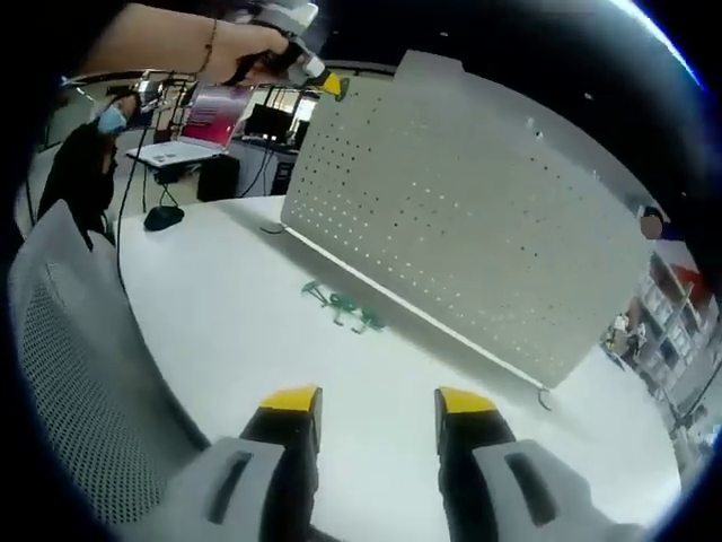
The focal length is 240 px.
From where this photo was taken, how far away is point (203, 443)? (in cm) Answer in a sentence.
In this image, the depth of point (203, 443) is roughly 12.5 centimetres.
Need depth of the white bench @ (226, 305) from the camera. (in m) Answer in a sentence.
Seen from the camera, the white bench @ (226, 305) lies at a depth of 0.271 metres.
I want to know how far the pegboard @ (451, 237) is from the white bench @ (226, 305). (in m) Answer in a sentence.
The estimated distance from the white bench @ (226, 305) to the pegboard @ (451, 237) is 0.353 metres.
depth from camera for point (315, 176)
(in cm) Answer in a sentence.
Seen from the camera, point (315, 176) lies at a depth of 45.0 centimetres.
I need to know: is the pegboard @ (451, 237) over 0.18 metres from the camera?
Yes.
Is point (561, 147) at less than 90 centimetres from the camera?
No.
